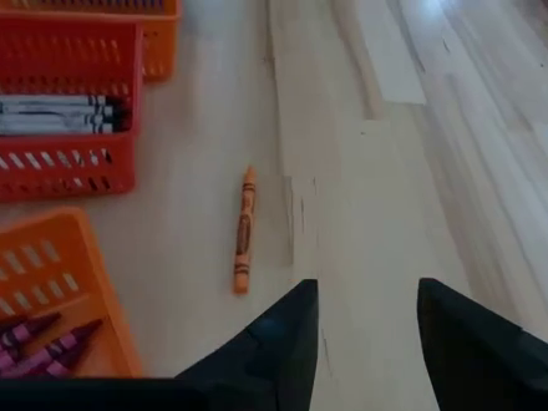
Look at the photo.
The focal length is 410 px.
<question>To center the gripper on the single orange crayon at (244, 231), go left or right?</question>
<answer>Left</answer>
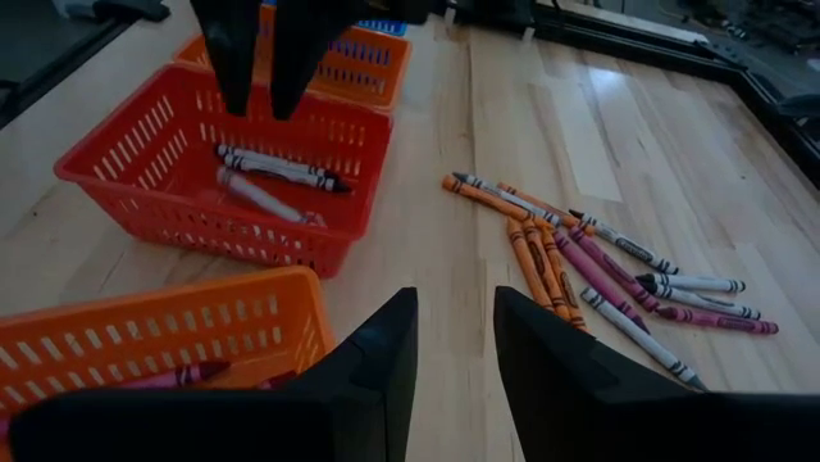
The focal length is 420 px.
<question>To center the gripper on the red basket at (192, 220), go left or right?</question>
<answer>Left</answer>
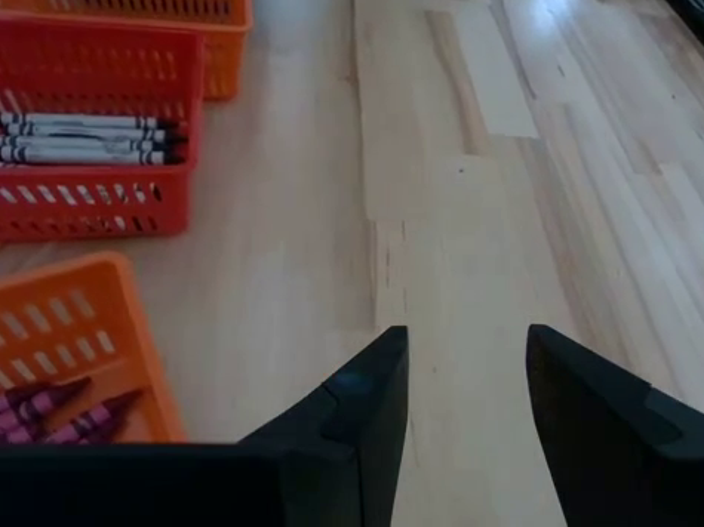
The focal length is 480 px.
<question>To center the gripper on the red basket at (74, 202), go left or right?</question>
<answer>Left</answer>
